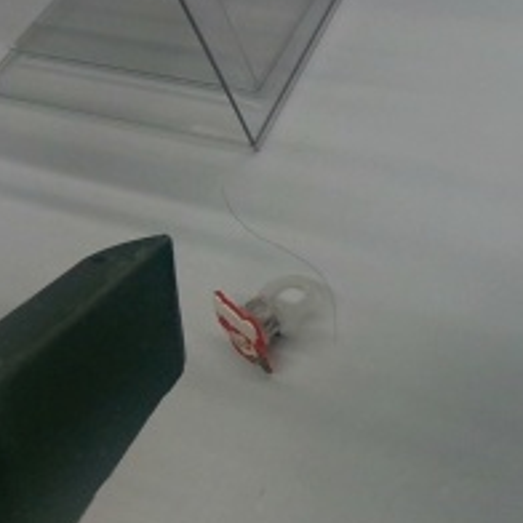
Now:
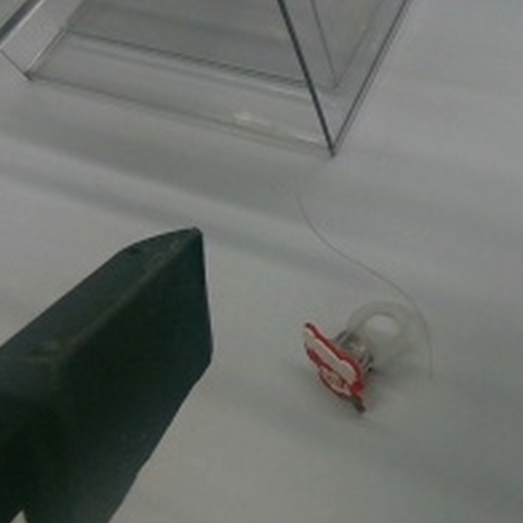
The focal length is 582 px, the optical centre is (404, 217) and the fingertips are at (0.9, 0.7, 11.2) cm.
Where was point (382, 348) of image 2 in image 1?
[290, 315]
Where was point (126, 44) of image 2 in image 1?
[70, 60]
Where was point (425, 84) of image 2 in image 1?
[342, 86]
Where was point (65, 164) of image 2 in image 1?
[9, 169]
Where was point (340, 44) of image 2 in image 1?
[260, 52]
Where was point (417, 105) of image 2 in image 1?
[333, 104]
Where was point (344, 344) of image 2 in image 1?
[251, 310]
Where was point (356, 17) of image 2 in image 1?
[276, 29]
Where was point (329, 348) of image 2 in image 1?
[235, 311]
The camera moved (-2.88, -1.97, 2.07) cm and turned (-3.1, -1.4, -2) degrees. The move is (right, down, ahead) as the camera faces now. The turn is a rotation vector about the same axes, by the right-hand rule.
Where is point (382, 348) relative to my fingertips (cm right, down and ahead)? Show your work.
Match in image 1: (290, 315)
Lens distortion: small
With the camera's turn undone = (290, 315) rotated by (3.1, 1.4, 2) degrees = (303, 279)
Disparity in x = 303 − 382 = -79 px
Pixels from centre = 303 − 404 = -101 px
Depth = (focal length × move right − pixels from centre × move ahead) / disparity = (582 × (-2.88) − (-101) × 2.07) / (-79) = (-1676.16 − (-209.07)) / (-79) = -1467.09 / (-79) = 18.6 cm
Right of the camera = (x − centre x) × depth / focal length = (382 − 404) × 18.6 / 582 = -0.7 cm
Down from the camera = (y − centre y) × depth / focal length = (348 − 217) × 18.6 / 582 = 4.2 cm
Offset = (right, down, depth) − fingertips = (-0.7, 4.2, 18.6) − (0.9, 0.7, 11.2) = (-1.6, 3.5, 7.4) cm
Between the fingers? no
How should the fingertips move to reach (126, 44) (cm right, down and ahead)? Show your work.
Match in image 1: (70, 60)
Lens distortion: small
With the camera's turn undone = (70, 60) rotated by (3.1, 1.4, 2) degrees = (89, 17)
Disparity in x = 89 − 126 = -37 px
Pixels from centre = 89 − 404 = -315 px
Depth = (focal length × move right − pixels from centre × move ahead) / disparity = (582 × (-2.88) − (-315) × 2.07) / (-37) = (-1676.16 − (-652.05)) / (-37) = -1024.11 / (-37) = 27.7 cm
Right of the camera ≈ -13.4 cm
Down from the camera ≈ -8.4 cm
Offset = (right, down, depth) − fingertips = (-13.4, -8.4, 27.7) − (0.9, 0.7, 11.2) = (-14.3, -9.1, 16.5) cm
Between the fingers? no
